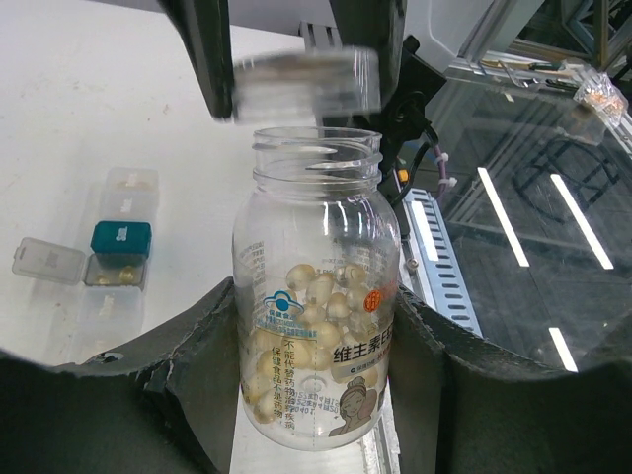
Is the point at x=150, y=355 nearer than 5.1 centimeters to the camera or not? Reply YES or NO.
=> NO
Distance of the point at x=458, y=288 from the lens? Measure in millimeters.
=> That's 367 millimeters.
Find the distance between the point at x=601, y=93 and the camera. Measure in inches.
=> Approximately 24.7 inches.
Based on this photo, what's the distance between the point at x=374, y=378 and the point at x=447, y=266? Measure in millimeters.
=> Around 287 millimeters.
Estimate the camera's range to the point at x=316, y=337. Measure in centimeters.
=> It's 10.3 centimeters away.
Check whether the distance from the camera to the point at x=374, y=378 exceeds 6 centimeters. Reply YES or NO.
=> YES
